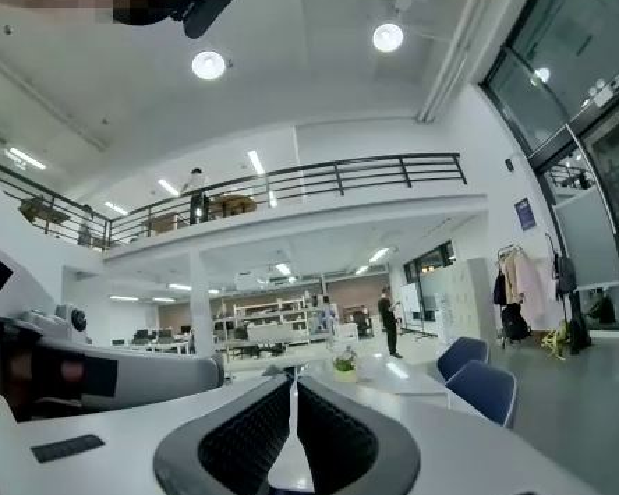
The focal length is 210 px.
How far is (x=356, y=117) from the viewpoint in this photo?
4339 mm

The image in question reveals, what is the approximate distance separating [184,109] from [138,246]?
3255 mm

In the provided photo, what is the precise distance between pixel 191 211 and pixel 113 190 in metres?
4.603

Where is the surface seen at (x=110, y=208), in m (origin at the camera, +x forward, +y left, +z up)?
(5.924, 7.222, 1.706)

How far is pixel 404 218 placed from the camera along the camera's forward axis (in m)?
3.488

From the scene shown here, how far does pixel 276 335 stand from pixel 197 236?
7.091ft

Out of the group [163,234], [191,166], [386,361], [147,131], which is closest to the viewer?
[386,361]

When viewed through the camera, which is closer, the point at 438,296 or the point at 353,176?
the point at 353,176

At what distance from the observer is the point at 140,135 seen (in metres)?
4.025

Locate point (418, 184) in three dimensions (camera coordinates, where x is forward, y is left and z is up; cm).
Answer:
(388.8, -210.9, 124.1)

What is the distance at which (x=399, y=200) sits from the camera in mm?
3429

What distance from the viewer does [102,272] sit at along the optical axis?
3354 mm

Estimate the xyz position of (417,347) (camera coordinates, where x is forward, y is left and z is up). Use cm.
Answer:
(470.4, -278.3, -244.5)

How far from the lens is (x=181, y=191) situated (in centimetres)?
396.9

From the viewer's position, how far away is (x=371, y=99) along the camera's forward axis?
13.740 ft

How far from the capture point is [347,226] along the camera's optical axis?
11.637 ft

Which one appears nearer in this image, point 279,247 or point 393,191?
point 393,191

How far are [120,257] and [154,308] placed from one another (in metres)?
4.709

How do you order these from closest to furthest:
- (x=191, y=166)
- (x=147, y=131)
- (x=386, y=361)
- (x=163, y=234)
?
(x=386, y=361) < (x=163, y=234) < (x=147, y=131) < (x=191, y=166)

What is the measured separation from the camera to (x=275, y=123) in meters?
4.133

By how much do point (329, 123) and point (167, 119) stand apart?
369.5cm

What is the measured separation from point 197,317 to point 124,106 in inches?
204.53

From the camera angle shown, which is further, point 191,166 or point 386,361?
point 191,166
